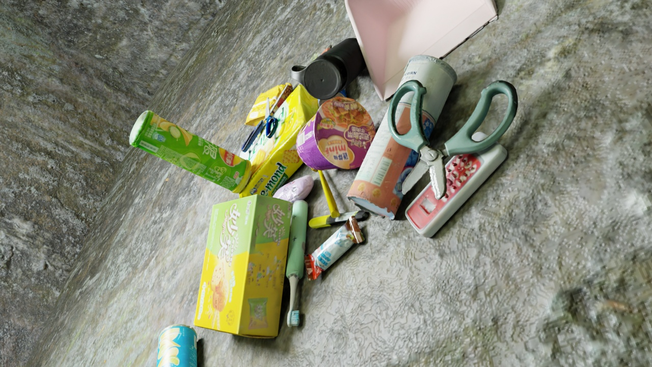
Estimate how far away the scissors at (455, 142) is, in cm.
54.1
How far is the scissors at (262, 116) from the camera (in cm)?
96.0
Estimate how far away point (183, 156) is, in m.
0.835
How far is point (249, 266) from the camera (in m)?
0.713
